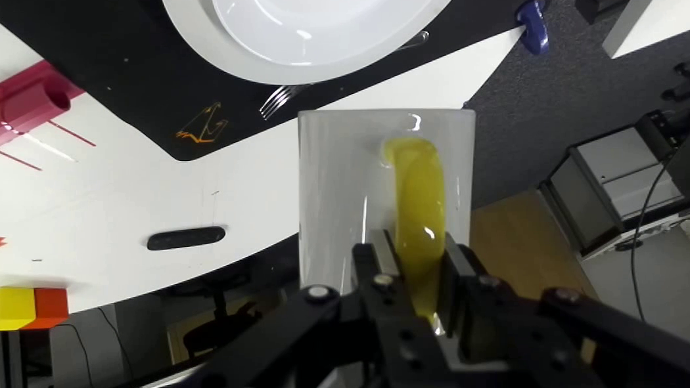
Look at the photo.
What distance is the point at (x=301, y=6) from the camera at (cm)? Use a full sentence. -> Looking through the camera, the point at (x=301, y=6) is about 34.9cm away.
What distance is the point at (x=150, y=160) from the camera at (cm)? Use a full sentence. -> Looking through the camera, the point at (x=150, y=160) is about 48.4cm away.
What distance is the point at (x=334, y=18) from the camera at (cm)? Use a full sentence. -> Looking through the camera, the point at (x=334, y=18) is about 37.3cm away.
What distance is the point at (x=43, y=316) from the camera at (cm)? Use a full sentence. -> Looking through the camera, the point at (x=43, y=316) is about 66.7cm away.
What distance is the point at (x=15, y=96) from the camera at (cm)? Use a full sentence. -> Looking through the camera, the point at (x=15, y=96) is about 33.3cm away.
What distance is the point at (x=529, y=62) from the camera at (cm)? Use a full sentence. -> Looking through the camera, the point at (x=529, y=62) is about 212.4cm away.
